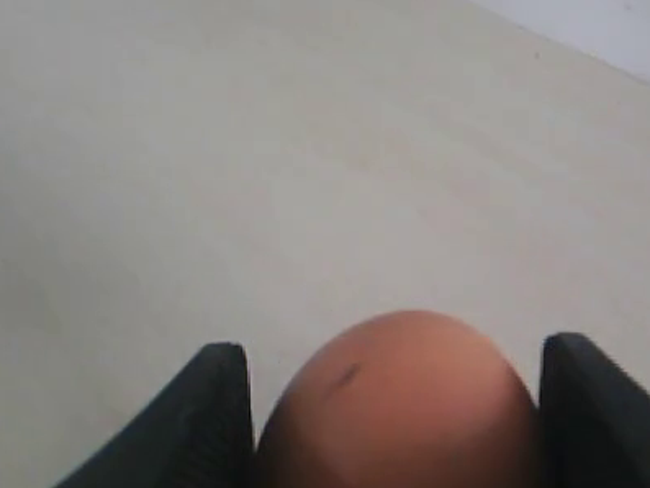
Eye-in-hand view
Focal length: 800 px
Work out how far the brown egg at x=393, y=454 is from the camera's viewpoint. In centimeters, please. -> 9.7cm, roughly.
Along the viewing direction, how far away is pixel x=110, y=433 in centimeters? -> Pixel x=110, y=433 sits about 24.5cm away.
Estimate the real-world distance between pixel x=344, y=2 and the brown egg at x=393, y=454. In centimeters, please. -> The distance is about 38.4cm.
